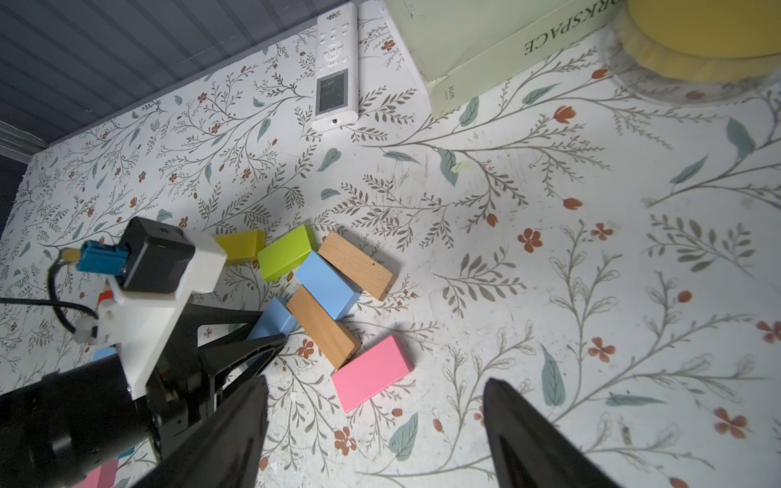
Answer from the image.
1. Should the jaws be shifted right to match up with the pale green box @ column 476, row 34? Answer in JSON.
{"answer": true}
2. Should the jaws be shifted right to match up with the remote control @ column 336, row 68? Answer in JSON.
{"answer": false}
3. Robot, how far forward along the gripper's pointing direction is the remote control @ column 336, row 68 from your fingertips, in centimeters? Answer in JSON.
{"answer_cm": 29.7}
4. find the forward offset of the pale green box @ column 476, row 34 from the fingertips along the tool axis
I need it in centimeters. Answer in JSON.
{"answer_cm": 21.6}
